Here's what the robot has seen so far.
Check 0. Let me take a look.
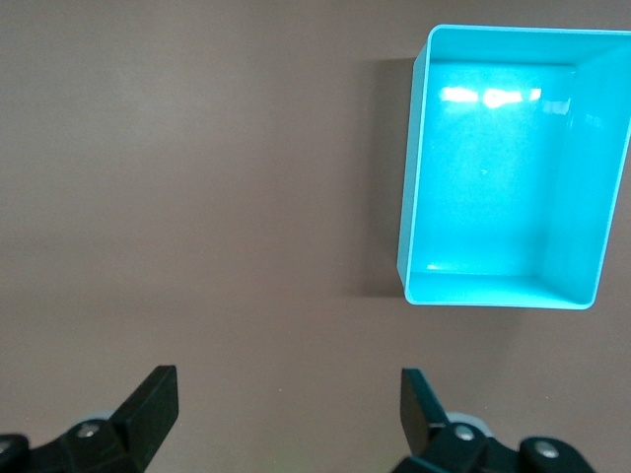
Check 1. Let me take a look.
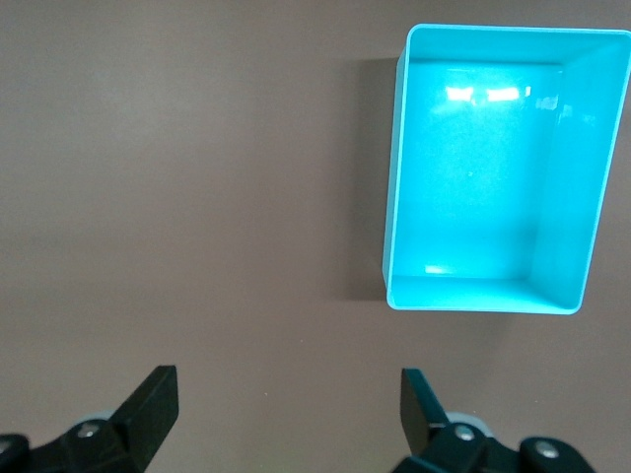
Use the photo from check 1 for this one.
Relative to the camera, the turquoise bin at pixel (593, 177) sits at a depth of 44.4 centimetres.
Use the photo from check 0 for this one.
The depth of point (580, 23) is 49.5 centimetres.
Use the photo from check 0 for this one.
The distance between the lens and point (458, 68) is 50.6 centimetres.
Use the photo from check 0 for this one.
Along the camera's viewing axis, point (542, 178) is 53.8 centimetres out.
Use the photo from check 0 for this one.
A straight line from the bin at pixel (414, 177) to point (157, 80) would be 36.6 centimetres long.
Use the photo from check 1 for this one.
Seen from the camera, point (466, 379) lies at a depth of 60.4 centimetres.
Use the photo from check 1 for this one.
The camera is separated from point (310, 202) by 54.0 centimetres.
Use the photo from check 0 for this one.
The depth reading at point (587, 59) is 48.1 centimetres.
